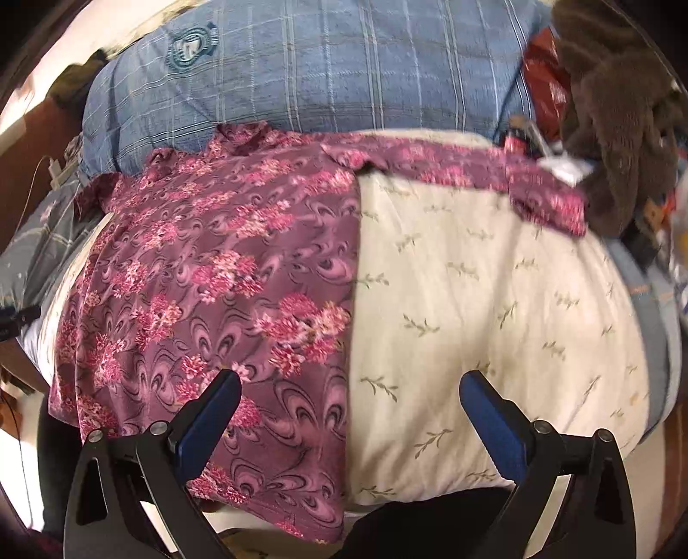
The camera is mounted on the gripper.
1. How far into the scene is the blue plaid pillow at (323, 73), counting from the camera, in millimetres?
346 mm.
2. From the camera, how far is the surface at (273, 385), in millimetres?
163 mm.
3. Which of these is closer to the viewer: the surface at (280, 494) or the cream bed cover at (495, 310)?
The surface at (280, 494).
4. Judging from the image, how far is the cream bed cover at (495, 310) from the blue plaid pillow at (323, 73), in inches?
18.2 in.
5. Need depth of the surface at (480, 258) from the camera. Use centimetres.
19.5 cm.
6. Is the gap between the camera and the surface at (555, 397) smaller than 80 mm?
Nope.
